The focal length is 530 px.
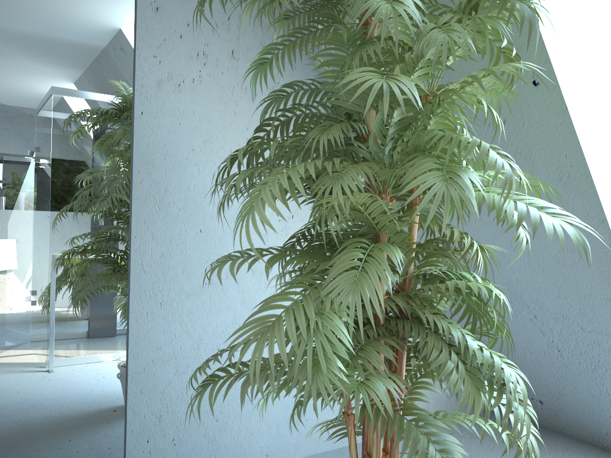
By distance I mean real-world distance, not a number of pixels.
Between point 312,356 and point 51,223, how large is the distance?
132 centimetres

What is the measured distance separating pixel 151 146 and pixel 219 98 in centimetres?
37

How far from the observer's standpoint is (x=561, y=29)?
5.64 ft

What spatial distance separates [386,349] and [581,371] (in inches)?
69.2

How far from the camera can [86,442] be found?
6.61 feet

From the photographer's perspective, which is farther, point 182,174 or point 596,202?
point 182,174

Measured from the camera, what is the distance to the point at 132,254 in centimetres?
208

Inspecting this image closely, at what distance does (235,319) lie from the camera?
7.65 ft

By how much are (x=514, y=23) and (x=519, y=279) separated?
1179 millimetres

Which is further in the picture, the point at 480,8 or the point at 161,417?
the point at 161,417

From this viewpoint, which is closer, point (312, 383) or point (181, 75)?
point (312, 383)

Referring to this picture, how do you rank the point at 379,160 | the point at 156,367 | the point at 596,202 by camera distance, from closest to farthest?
the point at 379,160 < the point at 596,202 < the point at 156,367

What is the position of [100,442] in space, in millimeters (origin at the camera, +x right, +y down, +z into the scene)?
(-792, 826, 2044)

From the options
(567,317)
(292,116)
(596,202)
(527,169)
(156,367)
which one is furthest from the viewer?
(567,317)

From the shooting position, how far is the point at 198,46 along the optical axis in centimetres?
222

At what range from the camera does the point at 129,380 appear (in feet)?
6.83

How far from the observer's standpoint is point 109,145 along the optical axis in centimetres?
204

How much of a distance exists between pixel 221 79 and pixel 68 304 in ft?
3.63

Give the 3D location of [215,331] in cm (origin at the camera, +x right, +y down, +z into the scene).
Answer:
(-39, 44, 228)

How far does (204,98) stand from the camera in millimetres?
2235

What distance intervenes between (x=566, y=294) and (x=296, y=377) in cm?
167

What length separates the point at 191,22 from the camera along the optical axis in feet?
7.21

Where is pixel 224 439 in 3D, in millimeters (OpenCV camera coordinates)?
(-356, 922, 2312)
